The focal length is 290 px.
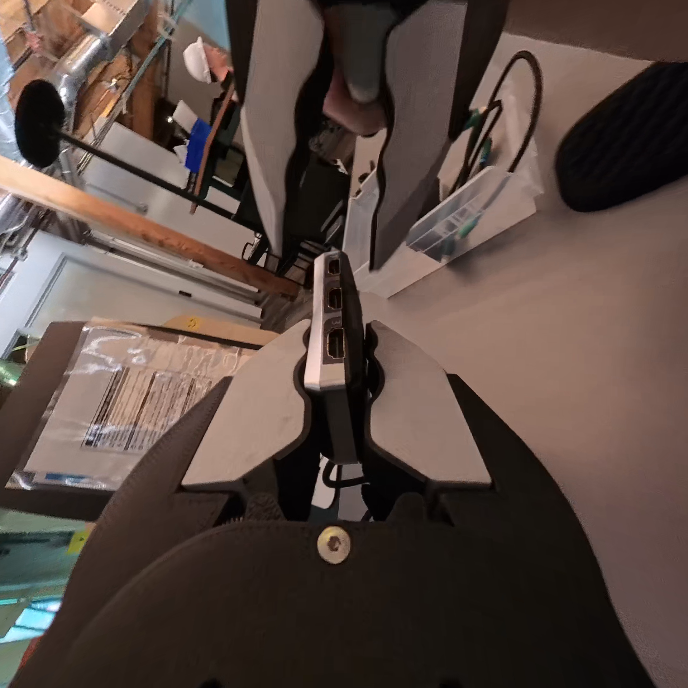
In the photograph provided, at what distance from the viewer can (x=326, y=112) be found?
15.3cm

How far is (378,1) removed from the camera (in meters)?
0.11

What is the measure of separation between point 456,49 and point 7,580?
7472mm

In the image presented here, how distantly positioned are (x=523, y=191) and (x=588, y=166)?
0.06 metres

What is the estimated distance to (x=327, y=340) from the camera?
9.4 cm

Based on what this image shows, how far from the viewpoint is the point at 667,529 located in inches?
7.54

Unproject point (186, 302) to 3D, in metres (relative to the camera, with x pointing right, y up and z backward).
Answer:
(-2.192, 0.582, -4.026)

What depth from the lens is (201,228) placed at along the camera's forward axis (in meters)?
4.92

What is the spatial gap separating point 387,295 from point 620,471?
0.39 metres

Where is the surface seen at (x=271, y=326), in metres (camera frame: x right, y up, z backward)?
(-1.011, 0.236, -4.001)

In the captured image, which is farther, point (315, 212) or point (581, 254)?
point (315, 212)

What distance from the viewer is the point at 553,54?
39.1cm

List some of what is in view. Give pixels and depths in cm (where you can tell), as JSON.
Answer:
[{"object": "clear bin", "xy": [447, 238]}, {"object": "HDMI switch", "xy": [316, 357], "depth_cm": 9.1}, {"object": "plastic-sleeved sheet", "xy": [123, 391], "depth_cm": 43.7}]

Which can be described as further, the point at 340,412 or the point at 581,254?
the point at 581,254

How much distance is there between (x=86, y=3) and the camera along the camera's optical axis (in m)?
3.44

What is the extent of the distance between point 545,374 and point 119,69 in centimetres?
657.6

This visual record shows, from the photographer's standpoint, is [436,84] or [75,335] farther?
[75,335]

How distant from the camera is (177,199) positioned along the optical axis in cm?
485.8
